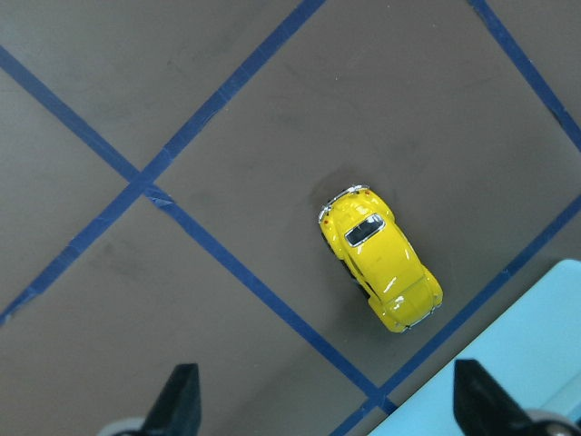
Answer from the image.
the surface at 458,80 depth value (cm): 28
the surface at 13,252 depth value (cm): 28
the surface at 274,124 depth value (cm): 28
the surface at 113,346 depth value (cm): 30
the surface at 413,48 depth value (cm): 28
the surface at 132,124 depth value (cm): 27
